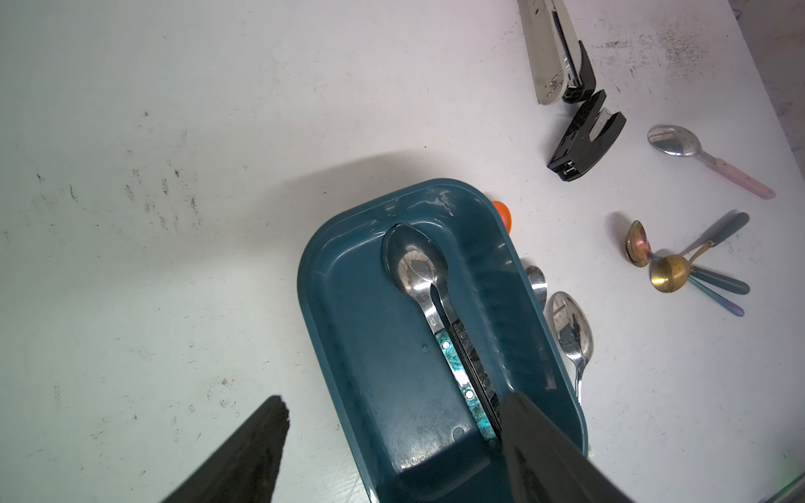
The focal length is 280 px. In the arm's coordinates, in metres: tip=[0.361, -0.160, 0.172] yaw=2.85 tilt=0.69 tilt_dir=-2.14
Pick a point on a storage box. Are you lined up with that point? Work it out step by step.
Storage box: pixel (370, 348)
Where the gripper would land, going straight down: (358, 345)
Offset right in the image ~ 0.010 m
Offset up in the image ~ -0.003 m
Image right, in the arm's axes = (cos(yaw), sin(yaw)) = (cos(2.85), sin(2.85)) = (-0.958, 0.287)
Image up, in the arm's axes = (-sin(yaw), cos(yaw)) = (-0.287, -0.958)
Move = offset right * image right + offset up * image up = 0.010 * (-0.958, 0.287) + (-0.003) * (-0.287, -0.958) = (-0.009, 0.006) m
Goal = tip + move = (0.361, -0.160) + (-0.009, 0.006) = (0.352, -0.154) m
Distance to move = sqrt((-0.009)**2 + 0.006**2) = 0.011 m
Lined up (within 0.02 m)? 0.011 < 0.02, so yes
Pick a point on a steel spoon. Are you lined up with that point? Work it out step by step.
Steel spoon: pixel (414, 265)
Where the gripper would land, going straight down: (358, 345)
Offset right in the image ~ 0.046 m
Offset up in the image ~ 0.066 m
Image right, in the arm's axes = (cos(yaw), sin(yaw)) = (cos(2.85), sin(2.85)) = (-0.958, 0.287)
Image up, in the arm's axes = (-sin(yaw), cos(yaw)) = (-0.287, -0.958)
Move = offset right * image right + offset up * image up = 0.046 * (-0.958, 0.287) + 0.066 * (-0.287, -0.958) = (-0.063, -0.050) m
Goal = tip + move = (0.361, -0.160) + (-0.063, -0.050) = (0.298, -0.210) m
Distance to move = sqrt((-0.063)**2 + (-0.050)**2) = 0.080 m
Lined up (within 0.02 m)? 0.080 >= 0.02, so no
